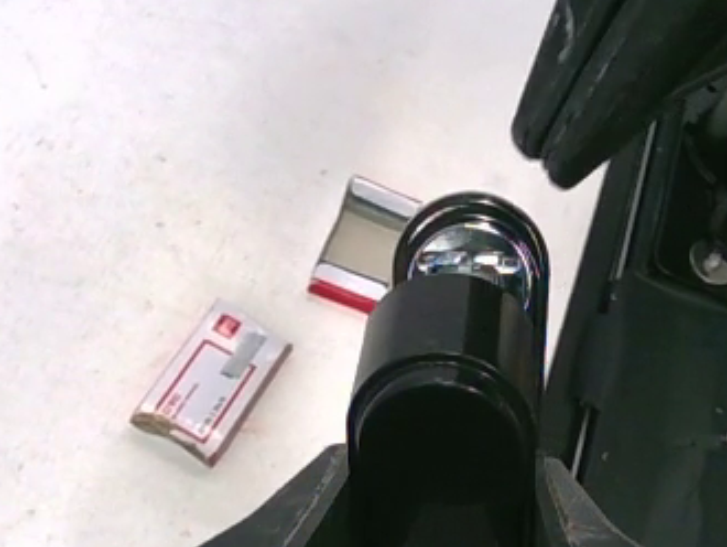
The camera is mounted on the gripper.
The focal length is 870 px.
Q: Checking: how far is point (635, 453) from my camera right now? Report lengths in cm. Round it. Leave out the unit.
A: 42
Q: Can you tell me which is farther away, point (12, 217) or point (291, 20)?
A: point (291, 20)
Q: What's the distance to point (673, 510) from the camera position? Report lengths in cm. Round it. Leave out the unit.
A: 41
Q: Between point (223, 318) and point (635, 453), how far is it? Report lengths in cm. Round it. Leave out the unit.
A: 21
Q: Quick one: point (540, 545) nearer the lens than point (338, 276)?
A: Yes
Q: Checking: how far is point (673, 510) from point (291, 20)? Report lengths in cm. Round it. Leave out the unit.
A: 34
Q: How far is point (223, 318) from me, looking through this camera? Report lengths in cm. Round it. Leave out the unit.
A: 41
